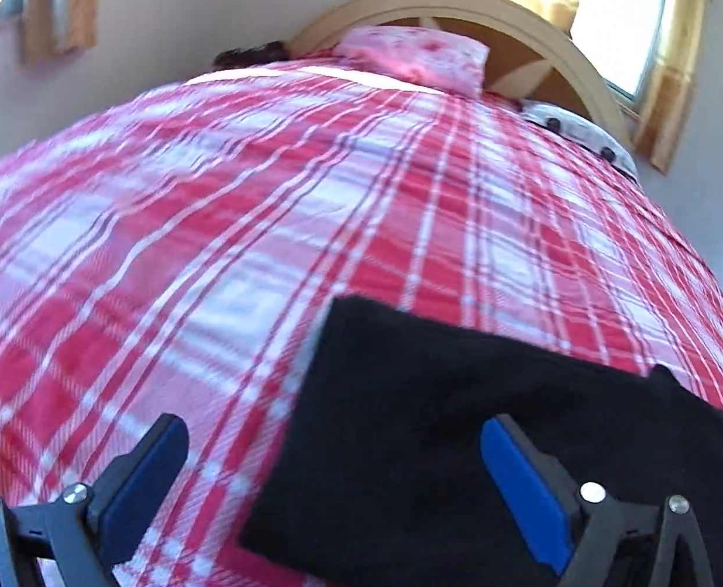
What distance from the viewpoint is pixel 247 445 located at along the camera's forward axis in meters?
0.13

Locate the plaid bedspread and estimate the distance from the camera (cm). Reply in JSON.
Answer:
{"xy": [227, 220], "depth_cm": 23.5}

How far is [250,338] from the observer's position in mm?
166

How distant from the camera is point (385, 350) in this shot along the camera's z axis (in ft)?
0.49

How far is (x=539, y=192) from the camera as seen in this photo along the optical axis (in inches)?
18.31

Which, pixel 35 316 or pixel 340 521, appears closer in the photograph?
pixel 340 521

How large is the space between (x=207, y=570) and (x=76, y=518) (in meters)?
0.07

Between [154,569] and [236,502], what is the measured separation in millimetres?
44

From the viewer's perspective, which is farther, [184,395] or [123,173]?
[123,173]

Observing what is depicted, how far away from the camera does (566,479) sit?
7.0 centimetres

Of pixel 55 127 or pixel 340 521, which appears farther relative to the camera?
pixel 55 127

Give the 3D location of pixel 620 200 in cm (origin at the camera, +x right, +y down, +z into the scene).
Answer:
(63.4, -23.5, 68.3)

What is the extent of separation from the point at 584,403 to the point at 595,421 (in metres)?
0.01

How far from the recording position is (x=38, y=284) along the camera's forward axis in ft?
0.51

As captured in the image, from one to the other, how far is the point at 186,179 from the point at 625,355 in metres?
0.39

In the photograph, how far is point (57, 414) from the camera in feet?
0.37

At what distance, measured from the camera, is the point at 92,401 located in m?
0.12

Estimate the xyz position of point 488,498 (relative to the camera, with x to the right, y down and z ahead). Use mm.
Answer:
(52, 80, 119)
